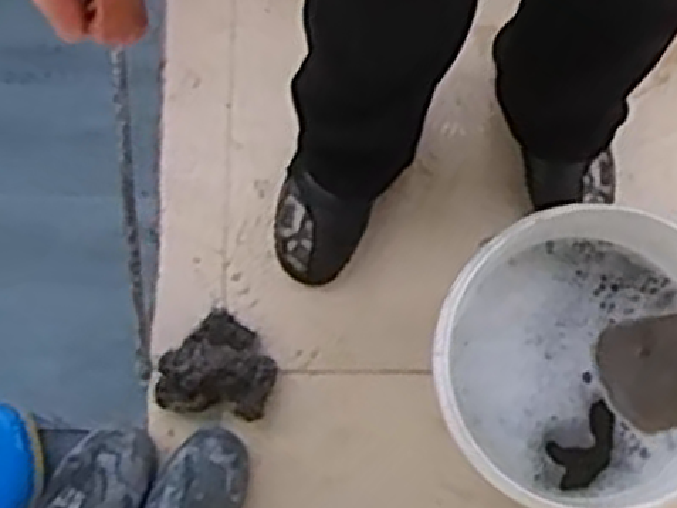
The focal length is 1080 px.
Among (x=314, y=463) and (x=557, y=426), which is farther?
(x=314, y=463)

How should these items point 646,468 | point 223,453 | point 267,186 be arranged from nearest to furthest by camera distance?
1. point 646,468
2. point 223,453
3. point 267,186

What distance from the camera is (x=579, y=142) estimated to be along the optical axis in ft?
3.634

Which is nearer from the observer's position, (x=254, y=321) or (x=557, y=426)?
(x=557, y=426)

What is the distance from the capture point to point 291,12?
1279 mm

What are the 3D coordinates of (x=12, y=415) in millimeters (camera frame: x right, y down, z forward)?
(-338, 167, 1140)

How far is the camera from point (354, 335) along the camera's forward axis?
1.178 meters

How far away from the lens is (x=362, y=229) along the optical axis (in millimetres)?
1170

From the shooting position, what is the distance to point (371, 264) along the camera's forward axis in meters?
1.187

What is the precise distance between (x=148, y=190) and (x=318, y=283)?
224mm

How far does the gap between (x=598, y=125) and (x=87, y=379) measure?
0.618 metres

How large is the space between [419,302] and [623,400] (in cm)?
40.1

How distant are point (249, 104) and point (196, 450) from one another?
1.306 feet

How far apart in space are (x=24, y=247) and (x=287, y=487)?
1.309ft

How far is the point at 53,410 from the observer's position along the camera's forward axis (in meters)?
1.195

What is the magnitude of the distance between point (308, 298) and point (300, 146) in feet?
0.541

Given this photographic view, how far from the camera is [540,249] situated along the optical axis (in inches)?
39.79

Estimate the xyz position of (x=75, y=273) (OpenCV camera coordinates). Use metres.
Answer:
(-0.296, 0.022, 1.239)

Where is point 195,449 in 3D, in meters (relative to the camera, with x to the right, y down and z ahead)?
(-0.145, 0.198, 1.103)

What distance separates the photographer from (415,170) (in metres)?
1.190

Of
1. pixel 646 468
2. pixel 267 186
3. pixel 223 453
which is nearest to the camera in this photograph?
pixel 646 468

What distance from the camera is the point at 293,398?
119.6 centimetres

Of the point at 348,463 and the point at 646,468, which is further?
the point at 348,463
